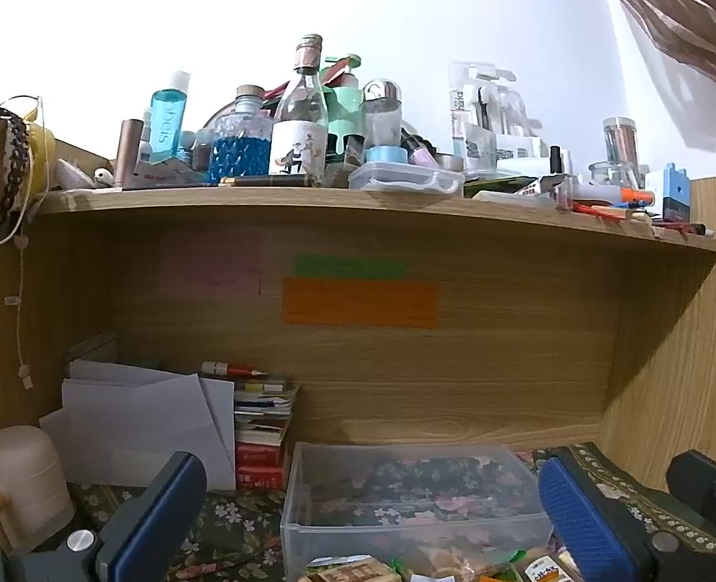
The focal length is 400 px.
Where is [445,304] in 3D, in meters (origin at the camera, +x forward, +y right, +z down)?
(0.536, 0.119, 0.017)

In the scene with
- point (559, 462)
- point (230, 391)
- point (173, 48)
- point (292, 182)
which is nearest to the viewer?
point (559, 462)

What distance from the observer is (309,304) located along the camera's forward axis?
1.718 ft

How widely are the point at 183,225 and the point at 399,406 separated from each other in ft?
1.271

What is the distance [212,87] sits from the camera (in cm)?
50.1

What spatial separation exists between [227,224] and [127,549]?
1.594ft

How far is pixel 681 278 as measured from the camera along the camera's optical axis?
1.335ft

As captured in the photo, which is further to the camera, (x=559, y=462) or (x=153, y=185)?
(x=153, y=185)

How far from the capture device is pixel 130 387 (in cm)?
37.3

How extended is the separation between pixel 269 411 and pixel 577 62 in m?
0.724

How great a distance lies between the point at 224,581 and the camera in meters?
0.271

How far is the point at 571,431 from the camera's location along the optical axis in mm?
563

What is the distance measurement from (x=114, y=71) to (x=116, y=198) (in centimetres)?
38.4

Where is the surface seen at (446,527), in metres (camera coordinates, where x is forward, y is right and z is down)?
(0.283, 0.073, 0.194)

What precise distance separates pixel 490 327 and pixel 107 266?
0.551 meters

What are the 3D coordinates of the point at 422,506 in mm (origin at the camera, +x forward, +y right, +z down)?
(419, 75, 252)

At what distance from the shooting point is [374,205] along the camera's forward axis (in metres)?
0.307

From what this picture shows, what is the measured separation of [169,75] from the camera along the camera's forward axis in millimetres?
377

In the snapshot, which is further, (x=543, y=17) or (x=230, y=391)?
(x=543, y=17)

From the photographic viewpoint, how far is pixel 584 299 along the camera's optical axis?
21.55 inches

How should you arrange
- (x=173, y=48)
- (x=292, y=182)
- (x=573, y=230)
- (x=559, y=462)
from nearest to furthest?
(x=559, y=462) < (x=292, y=182) < (x=573, y=230) < (x=173, y=48)

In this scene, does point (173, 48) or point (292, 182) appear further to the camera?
point (173, 48)

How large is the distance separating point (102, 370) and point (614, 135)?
2.432 ft
